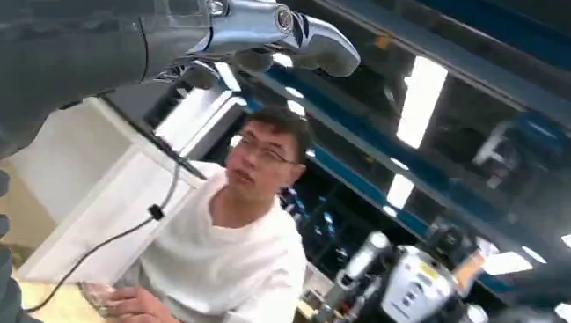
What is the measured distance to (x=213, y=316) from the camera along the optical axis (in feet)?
2.884

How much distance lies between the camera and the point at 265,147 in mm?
816

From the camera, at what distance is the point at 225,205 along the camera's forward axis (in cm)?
91.6

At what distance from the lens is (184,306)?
890mm

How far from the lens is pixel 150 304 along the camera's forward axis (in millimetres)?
588

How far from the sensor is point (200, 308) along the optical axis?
0.882 metres
